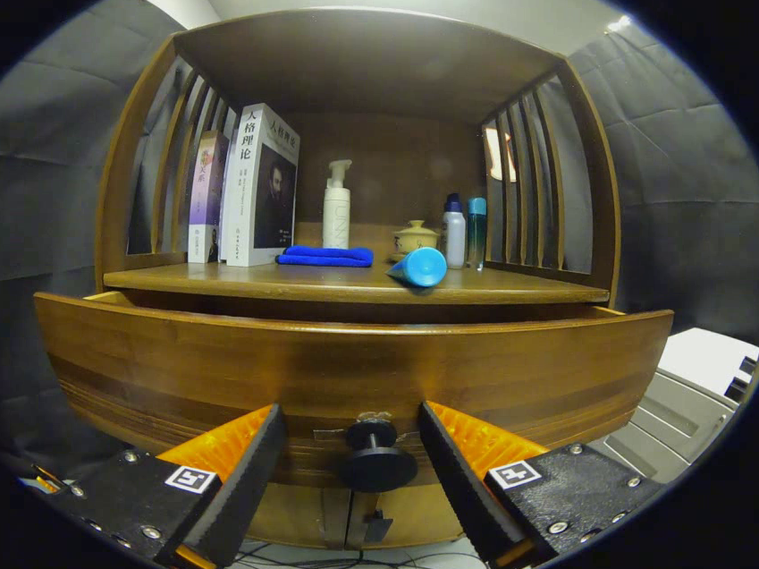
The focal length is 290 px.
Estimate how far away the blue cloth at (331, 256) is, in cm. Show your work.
True span ≈ 13.6 cm
Edges: (281, 254), (373, 258)
Span in pixels = √((373 - 281)² + (258 - 254)²) = 92 px
Distance = focal length · true span / span in pixels = 290 · 13.6 / 92 = 42.9 cm
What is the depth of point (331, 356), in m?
0.136
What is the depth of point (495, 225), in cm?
51.6
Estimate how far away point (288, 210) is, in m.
0.477
